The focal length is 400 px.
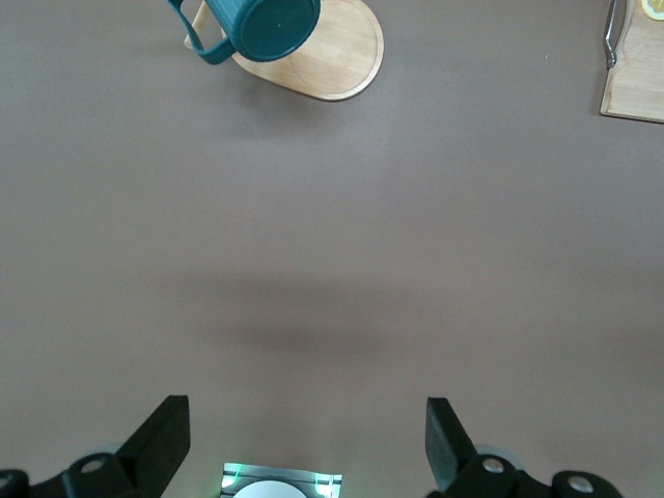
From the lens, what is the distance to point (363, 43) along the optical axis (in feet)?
1.73

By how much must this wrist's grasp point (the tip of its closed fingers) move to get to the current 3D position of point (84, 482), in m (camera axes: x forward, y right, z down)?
(-0.067, -0.051, -0.006)

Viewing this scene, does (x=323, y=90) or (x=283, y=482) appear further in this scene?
(x=283, y=482)

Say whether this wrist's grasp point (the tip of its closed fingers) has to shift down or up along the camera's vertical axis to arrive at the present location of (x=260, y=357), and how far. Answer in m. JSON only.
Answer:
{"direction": "down", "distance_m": 0.098}

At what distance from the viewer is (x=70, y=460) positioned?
0.65m

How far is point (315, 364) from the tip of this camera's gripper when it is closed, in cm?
47.1

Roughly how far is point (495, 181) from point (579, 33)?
0.22 meters

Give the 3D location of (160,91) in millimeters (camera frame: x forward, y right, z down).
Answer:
(544, -238, -220)

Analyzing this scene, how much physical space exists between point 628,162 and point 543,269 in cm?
19.1

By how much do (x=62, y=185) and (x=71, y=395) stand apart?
1.072 ft

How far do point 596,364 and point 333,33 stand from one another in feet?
2.08

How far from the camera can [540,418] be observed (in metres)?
0.65

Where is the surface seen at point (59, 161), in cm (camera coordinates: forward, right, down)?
(55.8, -38.6, -12.9)

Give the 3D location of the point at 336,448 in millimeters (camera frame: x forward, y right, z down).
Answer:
(650, 2, 317)

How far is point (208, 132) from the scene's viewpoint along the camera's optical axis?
1.822 ft

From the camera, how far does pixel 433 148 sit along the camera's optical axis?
22.25 inches

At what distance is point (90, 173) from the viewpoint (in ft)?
1.84

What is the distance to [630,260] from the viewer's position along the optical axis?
1.973 feet

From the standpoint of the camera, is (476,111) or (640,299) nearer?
(476,111)

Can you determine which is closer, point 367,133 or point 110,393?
point 367,133

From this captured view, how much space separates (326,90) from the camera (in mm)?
541

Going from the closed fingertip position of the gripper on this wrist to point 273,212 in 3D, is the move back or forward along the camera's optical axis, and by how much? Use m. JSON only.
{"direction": "forward", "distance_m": 0.413}

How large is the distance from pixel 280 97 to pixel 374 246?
0.807ft

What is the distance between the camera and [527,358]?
24.70 inches

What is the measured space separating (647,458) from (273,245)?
709mm
